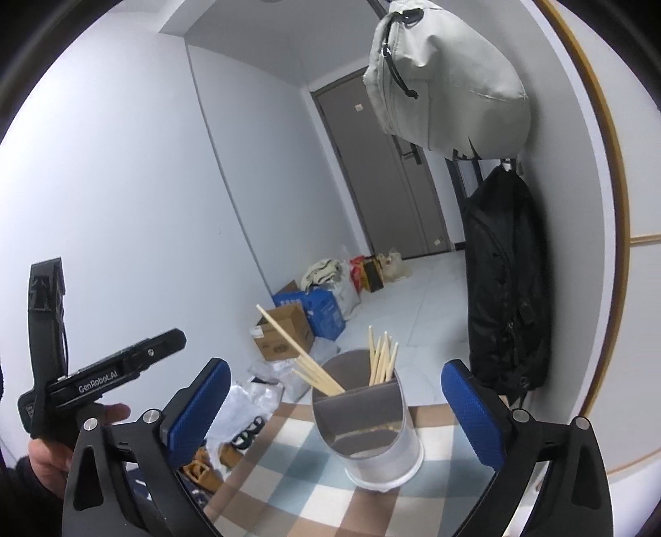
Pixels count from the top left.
Work out which of the surface at (315, 493) and the surface at (320, 128) is closer to the camera.
Answer:
The surface at (315, 493).
distance camera the holder @ (372, 438)
Roughly is fine.
Answer:
0.25 metres.
Estimate the camera's range to the surface at (363, 174). Roughly is fine.
Answer:
2.39 metres.
Give me the depth of the surface at (379, 229). Roughly is fine.
Answer:
2.60 metres.
